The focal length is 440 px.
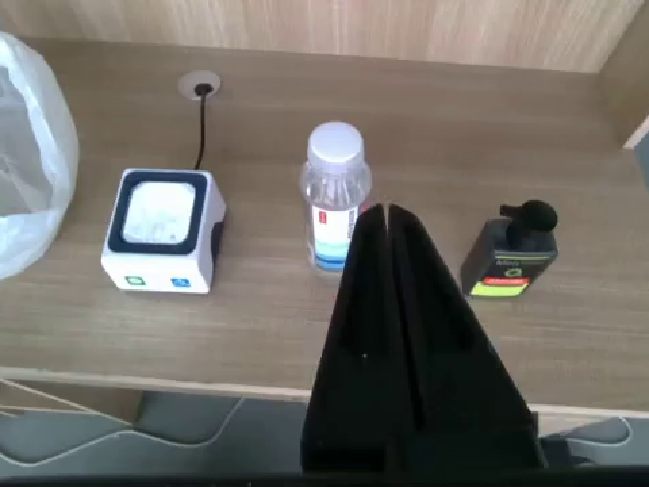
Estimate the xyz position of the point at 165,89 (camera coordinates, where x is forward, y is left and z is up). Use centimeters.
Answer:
(65.5, 23.0, 22.4)

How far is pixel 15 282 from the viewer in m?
0.502

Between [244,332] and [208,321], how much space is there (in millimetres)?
41

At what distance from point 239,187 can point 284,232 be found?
9.1cm

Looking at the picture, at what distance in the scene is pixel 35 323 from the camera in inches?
18.89

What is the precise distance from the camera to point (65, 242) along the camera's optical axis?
0.529 m

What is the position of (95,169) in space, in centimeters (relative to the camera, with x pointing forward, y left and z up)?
(59.0, 29.7, 9.6)

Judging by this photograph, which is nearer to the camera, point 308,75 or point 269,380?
point 269,380

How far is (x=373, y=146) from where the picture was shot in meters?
0.606

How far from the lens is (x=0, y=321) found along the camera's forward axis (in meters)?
0.480

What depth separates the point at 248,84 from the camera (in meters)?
0.655

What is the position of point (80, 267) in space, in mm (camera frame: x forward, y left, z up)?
(514, 275, -27)

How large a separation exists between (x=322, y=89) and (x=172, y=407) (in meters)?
0.827

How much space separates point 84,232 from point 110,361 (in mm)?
168

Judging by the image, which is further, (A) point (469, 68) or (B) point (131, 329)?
(A) point (469, 68)

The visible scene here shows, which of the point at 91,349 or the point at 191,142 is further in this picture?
the point at 191,142

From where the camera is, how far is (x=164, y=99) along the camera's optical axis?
2.126 feet

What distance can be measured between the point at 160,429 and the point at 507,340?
0.878 m

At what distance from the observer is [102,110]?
2.085 ft

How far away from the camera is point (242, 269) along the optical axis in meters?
0.517

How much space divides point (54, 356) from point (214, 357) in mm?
161
